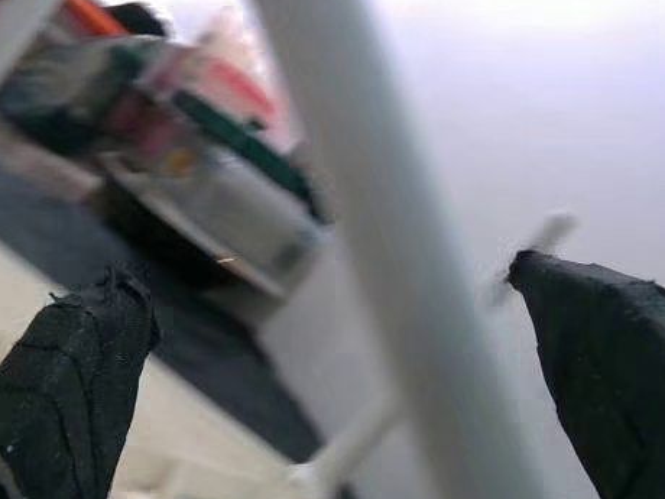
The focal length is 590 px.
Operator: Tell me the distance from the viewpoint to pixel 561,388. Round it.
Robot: 10cm
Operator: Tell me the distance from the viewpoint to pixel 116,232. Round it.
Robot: 92cm
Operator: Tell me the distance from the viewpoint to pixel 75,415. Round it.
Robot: 7cm
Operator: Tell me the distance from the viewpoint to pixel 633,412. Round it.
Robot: 8cm
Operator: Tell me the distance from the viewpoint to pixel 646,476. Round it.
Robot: 8cm
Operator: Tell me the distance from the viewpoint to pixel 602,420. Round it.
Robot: 8cm
